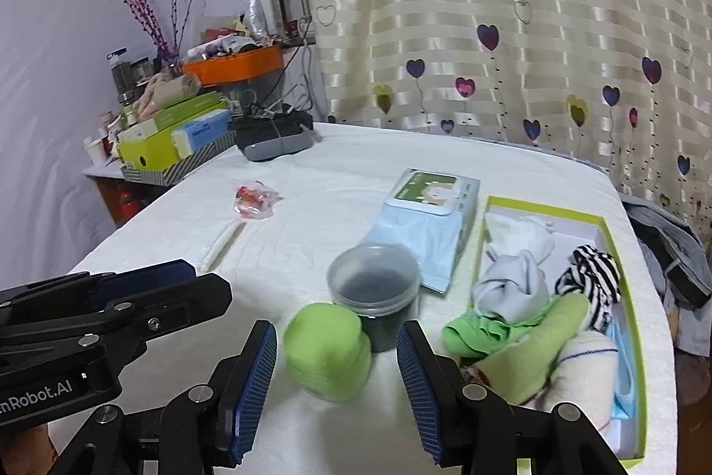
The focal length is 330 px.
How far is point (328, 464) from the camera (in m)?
0.185
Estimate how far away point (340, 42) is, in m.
0.650
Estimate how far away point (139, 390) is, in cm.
24.0
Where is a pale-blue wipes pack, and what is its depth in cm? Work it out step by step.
Pixel: (429, 212)
Edge pixels: (382, 207), (466, 239)
Size in the image = √((466 - 382)² + (239 - 207)²) = 90 px
Real size ≈ 8.0 cm
Distance = focal length · real size / size in the image = 330 · 8.0 / 90 = 29.3 cm
